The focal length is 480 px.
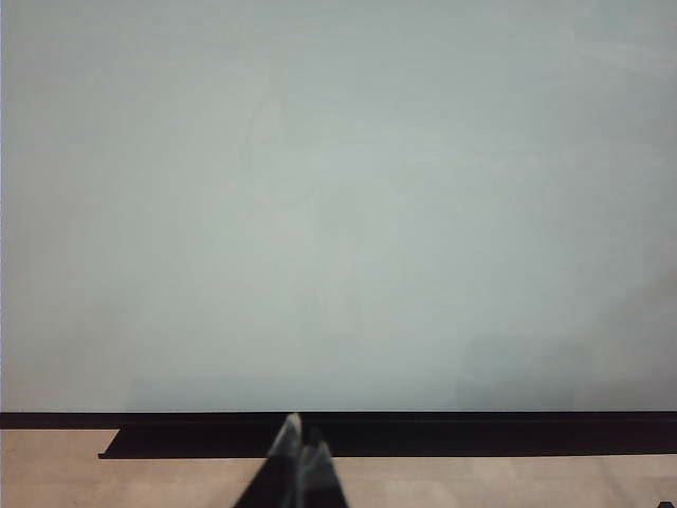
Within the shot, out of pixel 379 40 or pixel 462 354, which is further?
pixel 462 354

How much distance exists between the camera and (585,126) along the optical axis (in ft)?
1.274

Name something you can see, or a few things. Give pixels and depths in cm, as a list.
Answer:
- whiteboard (339,212): 40.8 cm

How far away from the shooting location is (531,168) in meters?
0.399

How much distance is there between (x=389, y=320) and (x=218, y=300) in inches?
6.28

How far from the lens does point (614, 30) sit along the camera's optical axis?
36.4 centimetres

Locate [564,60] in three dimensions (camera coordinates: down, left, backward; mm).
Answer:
(-149, -166, -369)

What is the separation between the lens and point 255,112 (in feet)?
1.230

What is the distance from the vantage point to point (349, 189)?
400mm

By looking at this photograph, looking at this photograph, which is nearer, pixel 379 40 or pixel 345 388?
pixel 379 40

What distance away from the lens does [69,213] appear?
40.3 cm

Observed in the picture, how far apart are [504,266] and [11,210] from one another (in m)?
0.425

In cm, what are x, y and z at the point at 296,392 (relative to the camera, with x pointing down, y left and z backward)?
(13.7, 5.1, -48.2)

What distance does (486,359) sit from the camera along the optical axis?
18.67 inches

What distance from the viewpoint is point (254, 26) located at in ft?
1.160

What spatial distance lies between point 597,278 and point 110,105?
439 millimetres

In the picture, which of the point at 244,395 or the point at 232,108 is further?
the point at 244,395

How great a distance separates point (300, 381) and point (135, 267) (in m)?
0.189
